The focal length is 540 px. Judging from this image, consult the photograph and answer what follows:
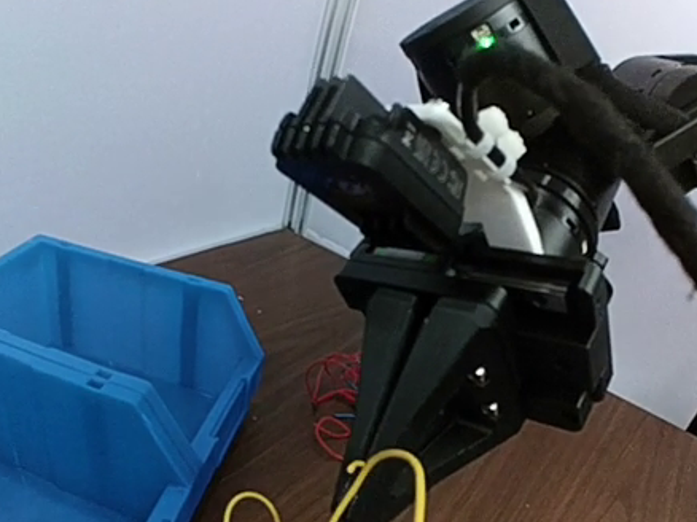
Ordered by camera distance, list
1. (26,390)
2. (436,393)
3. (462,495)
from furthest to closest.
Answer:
(462,495) > (26,390) > (436,393)

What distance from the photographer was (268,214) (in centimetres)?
87.8

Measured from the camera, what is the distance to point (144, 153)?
64.0cm

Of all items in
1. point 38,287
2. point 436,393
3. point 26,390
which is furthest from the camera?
point 38,287

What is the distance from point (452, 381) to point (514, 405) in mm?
40

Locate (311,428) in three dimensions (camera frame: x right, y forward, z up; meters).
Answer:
(-0.035, 0.458, -0.148)

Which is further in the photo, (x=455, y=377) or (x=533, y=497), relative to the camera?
(x=533, y=497)

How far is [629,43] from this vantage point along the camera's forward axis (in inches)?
22.26

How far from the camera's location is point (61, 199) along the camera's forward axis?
567 mm

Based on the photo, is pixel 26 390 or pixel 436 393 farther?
pixel 26 390

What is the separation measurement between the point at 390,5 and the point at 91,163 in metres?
0.476

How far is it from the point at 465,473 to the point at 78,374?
324 mm

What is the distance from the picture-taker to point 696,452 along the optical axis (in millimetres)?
506

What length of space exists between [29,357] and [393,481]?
259mm

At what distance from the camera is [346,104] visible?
0.126m

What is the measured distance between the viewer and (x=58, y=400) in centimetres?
29.8

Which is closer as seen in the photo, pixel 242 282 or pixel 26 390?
pixel 26 390

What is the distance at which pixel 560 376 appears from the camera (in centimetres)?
17.4

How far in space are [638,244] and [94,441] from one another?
2.056ft

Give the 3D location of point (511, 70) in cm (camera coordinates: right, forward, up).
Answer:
(6.0, 19.0, 7.4)

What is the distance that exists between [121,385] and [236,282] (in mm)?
384

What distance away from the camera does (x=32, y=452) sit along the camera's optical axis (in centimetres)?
32.6

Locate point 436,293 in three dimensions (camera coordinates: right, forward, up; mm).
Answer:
(29, 176, -11)
